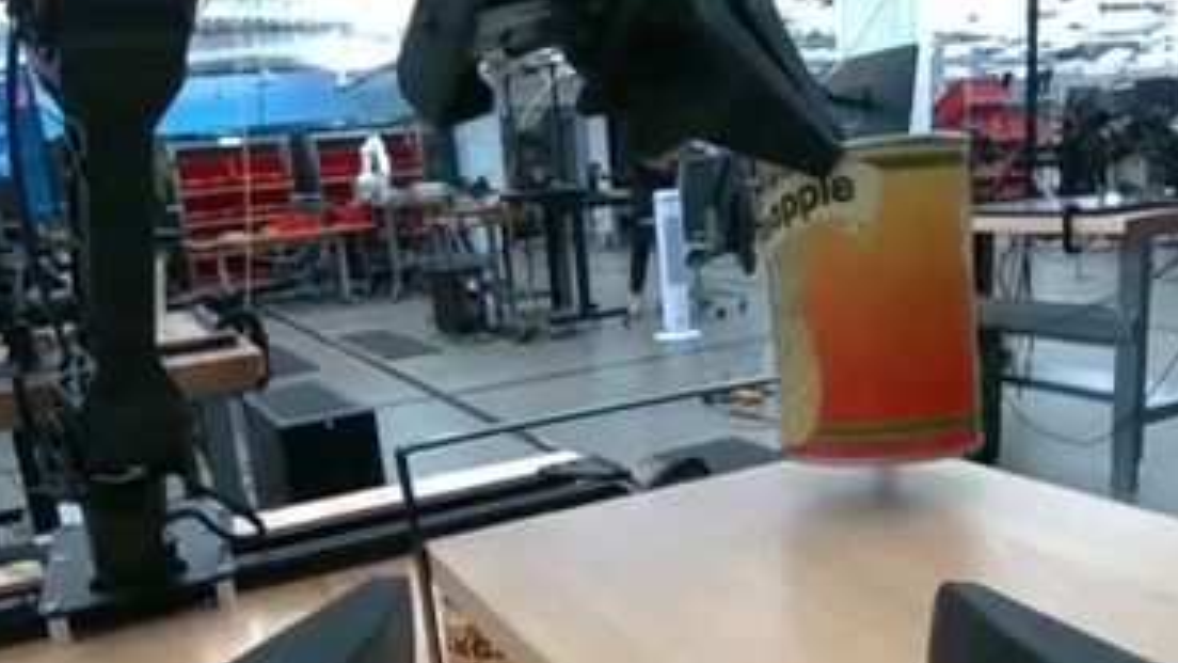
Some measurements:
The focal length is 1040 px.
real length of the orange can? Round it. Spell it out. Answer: Four inches.
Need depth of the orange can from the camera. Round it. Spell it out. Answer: Thirteen inches.
